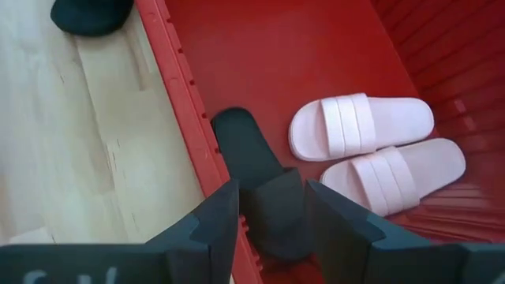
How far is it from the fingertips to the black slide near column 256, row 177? 25.5 centimeters
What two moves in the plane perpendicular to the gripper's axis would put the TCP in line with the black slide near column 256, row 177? 0.3 centimeters left, 11.8 centimeters down
